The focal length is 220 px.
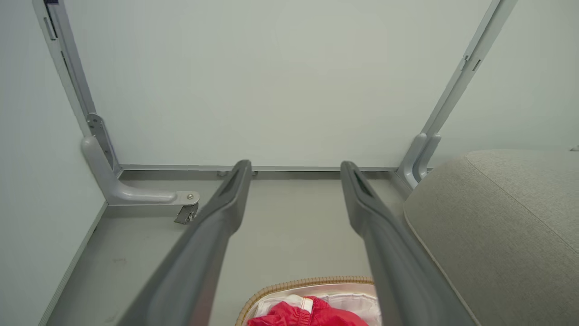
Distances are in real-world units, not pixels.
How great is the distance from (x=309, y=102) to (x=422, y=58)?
0.334 m

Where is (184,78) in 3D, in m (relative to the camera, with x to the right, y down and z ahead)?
(-0.249, -0.181, 0.510)

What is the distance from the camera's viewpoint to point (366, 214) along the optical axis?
3.03 inches

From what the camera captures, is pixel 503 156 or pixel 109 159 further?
pixel 109 159

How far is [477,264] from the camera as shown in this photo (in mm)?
403

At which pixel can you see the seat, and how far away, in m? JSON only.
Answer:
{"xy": [506, 218], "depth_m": 0.376}

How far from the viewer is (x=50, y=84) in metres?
0.333

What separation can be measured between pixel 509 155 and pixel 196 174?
2.828 feet

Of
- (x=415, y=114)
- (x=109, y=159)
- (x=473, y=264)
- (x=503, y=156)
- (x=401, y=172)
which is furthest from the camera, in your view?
(x=401, y=172)

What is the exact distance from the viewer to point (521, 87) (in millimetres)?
718

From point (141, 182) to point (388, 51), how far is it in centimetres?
81.7

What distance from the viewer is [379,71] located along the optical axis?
59.6 cm

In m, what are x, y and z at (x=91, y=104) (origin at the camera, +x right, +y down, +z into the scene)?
(-0.472, -0.121, 0.499)

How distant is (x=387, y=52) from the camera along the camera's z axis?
568mm

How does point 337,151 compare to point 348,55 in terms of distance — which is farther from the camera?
point 337,151

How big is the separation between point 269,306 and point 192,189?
462 mm

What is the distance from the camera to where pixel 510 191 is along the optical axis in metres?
0.394

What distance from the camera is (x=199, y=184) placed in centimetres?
71.6
